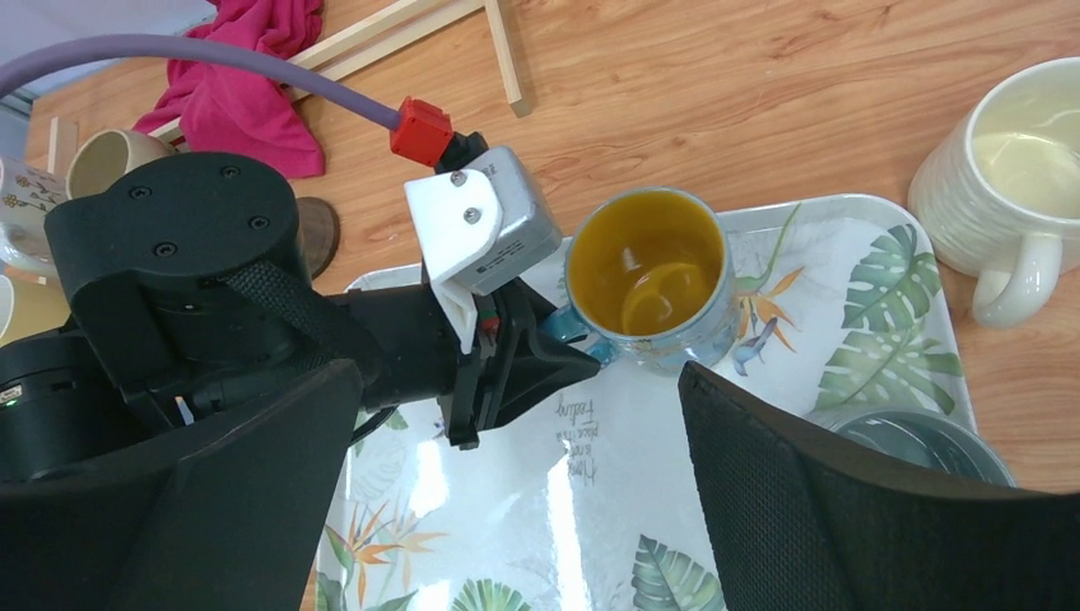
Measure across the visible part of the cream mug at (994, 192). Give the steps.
Actual span ≈ 12.4 cm
Edge pixels: (994, 88), (994, 326)
Span in the image = 326 - 88 = 238 px
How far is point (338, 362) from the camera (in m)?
0.142
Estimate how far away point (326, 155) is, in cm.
54.8
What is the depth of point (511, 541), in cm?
38.8
